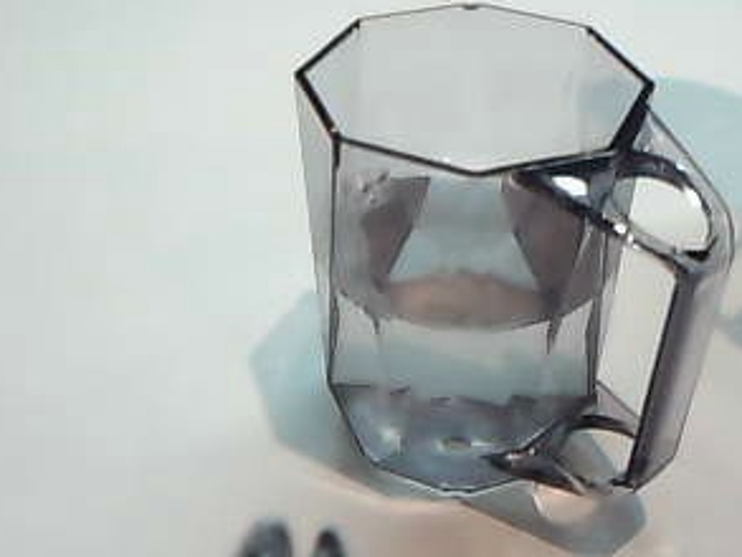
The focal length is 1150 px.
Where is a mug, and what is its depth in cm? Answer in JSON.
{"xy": [477, 251], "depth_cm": 25.4}
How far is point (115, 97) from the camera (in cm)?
47.7
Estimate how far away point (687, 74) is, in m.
0.496
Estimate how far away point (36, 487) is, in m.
0.301
